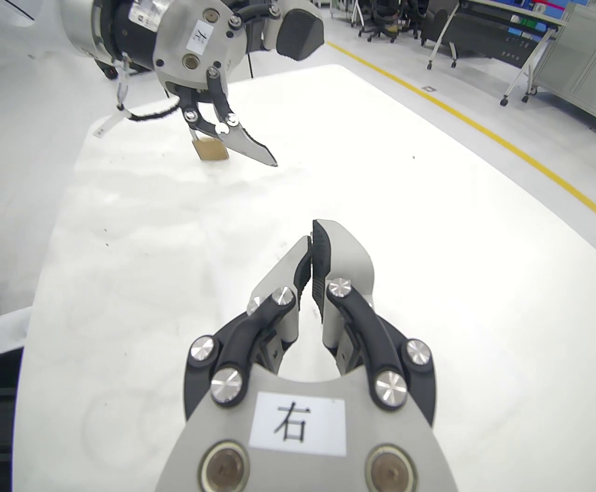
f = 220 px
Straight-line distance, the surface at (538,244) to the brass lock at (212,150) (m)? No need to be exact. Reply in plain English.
Estimated: 0.42m.
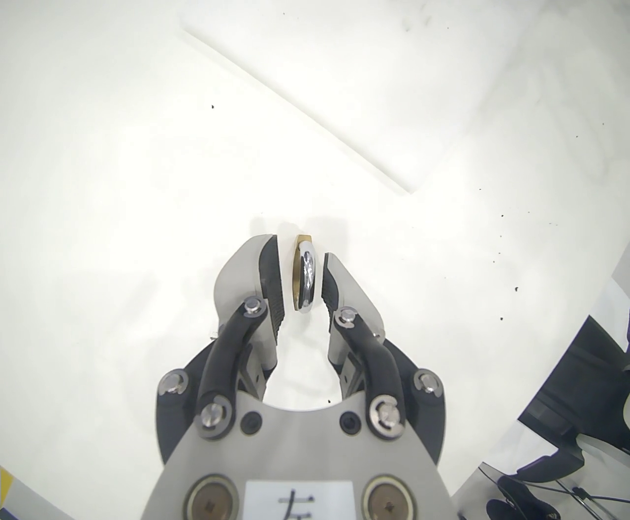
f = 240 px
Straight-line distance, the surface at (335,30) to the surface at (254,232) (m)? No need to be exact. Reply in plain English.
Estimated: 0.15m.
